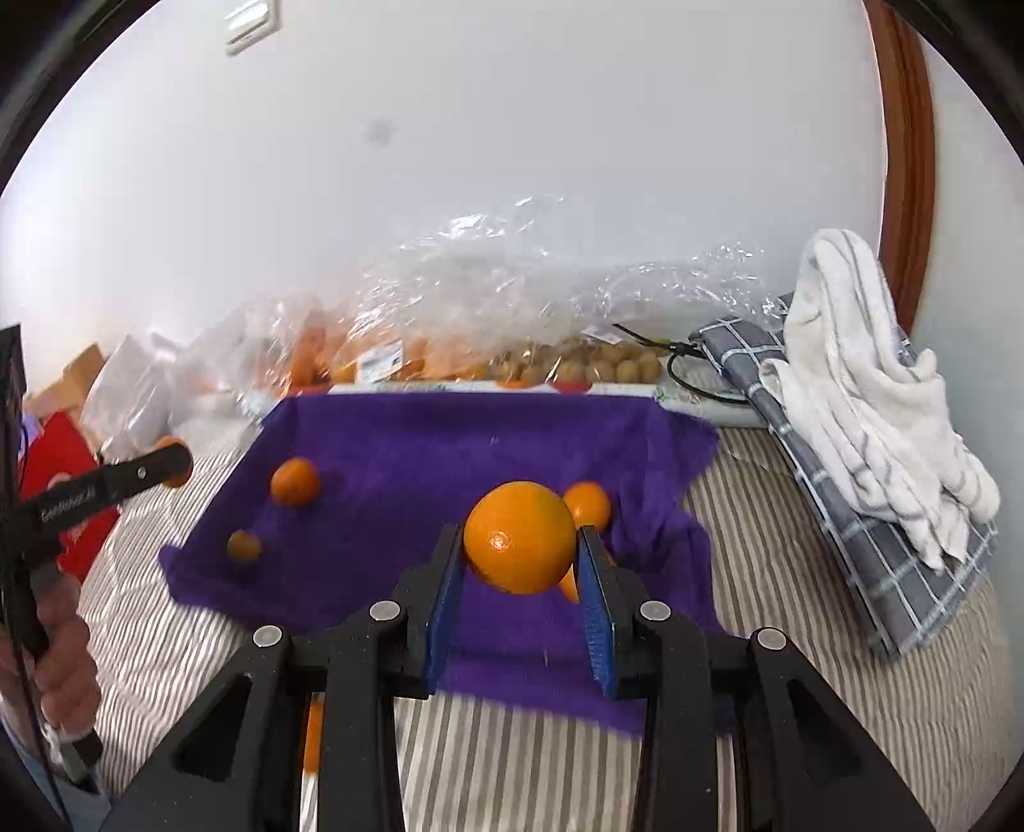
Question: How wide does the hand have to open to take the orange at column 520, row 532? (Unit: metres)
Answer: That'd be about 0.031 metres.

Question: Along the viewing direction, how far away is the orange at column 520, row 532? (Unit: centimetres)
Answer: 10.3 centimetres or so.

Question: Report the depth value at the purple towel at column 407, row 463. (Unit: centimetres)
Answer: Around 30.0 centimetres.

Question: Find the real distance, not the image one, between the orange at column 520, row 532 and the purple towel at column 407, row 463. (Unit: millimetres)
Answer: The distance is about 216 millimetres.

